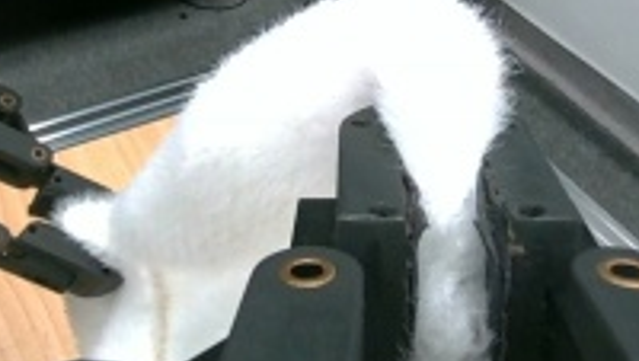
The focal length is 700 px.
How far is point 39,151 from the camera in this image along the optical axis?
252mm

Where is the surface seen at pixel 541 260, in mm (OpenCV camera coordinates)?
(25, 9, 77)

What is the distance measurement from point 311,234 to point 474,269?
2.1 centimetres

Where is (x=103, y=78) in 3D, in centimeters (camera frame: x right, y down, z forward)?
(-45.4, -22.0, 149.5)

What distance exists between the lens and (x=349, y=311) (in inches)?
2.54

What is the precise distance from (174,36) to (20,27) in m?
0.323

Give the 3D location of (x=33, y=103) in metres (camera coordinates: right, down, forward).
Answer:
(-0.564, -0.156, 1.413)

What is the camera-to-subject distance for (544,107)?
1546 millimetres

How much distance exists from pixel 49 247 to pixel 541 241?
0.195 m

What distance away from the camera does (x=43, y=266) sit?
0.238 m

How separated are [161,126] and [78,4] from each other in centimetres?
106.0

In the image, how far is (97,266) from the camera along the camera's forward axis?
0.242 meters

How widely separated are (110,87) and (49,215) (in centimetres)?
128.7

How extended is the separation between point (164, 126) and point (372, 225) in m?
0.506

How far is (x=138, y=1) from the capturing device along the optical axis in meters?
1.581

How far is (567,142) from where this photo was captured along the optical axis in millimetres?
1467

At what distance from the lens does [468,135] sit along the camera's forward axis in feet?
0.327

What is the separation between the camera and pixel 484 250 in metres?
0.088
